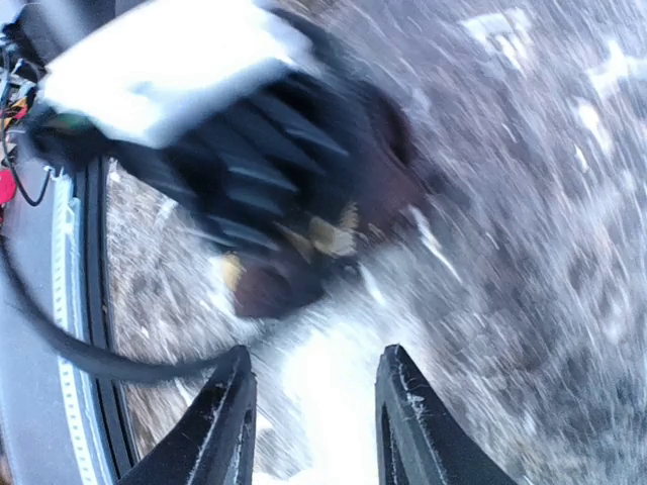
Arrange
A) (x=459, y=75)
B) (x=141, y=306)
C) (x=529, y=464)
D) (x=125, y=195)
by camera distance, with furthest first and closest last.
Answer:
(x=125, y=195), (x=141, y=306), (x=459, y=75), (x=529, y=464)

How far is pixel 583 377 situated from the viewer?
4.04 inches

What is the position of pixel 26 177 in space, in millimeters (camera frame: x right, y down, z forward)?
(-471, -109, 428)

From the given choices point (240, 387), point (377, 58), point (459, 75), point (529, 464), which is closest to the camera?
point (240, 387)

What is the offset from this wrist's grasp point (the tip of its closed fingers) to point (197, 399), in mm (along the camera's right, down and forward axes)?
(-22, -1, -23)

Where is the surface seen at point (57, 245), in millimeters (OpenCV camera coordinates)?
(-281, 2, 309)

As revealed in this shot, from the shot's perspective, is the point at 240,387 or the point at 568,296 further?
the point at 568,296

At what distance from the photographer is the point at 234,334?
18.2cm

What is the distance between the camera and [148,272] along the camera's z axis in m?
0.226

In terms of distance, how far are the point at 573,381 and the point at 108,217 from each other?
1.098ft

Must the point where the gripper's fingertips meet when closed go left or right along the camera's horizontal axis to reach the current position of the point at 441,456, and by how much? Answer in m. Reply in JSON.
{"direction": "right", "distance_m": 0.018}

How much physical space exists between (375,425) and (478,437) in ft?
0.151

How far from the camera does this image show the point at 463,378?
0.415 ft

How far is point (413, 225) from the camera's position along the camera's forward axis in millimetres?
148

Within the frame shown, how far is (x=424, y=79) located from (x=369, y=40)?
1.78 inches

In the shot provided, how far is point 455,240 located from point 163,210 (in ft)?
0.623

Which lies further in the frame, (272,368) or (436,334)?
(272,368)

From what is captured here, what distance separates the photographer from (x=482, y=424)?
118 mm

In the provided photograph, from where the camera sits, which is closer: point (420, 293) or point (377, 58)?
point (420, 293)

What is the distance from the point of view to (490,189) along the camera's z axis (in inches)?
5.28

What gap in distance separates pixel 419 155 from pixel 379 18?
0.315ft

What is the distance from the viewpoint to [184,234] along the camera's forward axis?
213 millimetres

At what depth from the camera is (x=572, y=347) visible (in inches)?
4.24

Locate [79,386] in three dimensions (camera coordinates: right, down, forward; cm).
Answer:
(-21.5, 13.2, 25.0)

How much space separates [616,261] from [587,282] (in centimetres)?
1.6

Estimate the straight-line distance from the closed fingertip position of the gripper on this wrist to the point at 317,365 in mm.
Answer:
81

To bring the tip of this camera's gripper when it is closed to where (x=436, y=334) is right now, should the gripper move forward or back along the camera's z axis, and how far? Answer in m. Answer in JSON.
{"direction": "forward", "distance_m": 0.055}
